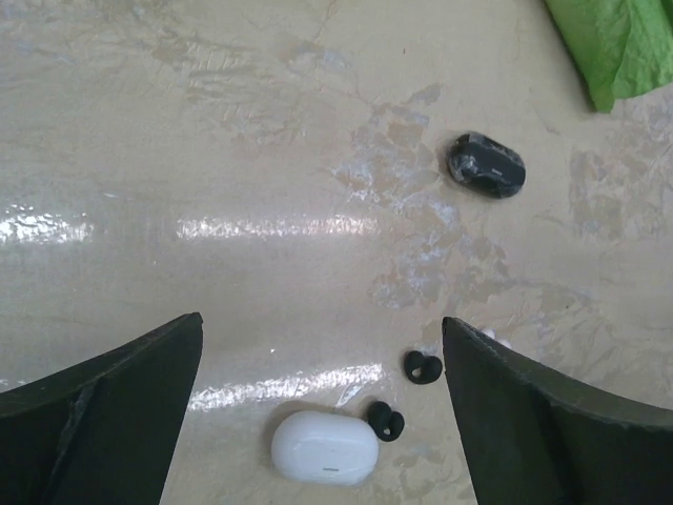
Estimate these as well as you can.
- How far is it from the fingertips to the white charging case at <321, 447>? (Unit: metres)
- The fingertips are 0.121 metres from the white charging case at <321, 447>.
